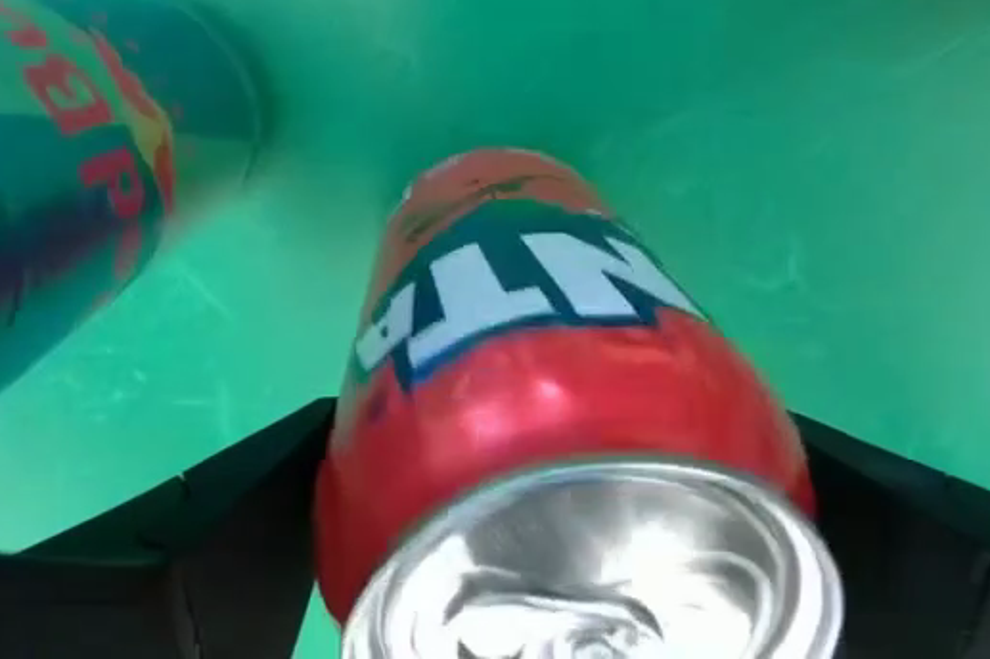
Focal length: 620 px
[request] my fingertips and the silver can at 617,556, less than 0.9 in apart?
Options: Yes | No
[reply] No
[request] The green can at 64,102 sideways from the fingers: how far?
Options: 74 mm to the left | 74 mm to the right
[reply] 74 mm to the left
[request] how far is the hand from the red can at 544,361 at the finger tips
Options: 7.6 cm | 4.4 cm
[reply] 4.4 cm
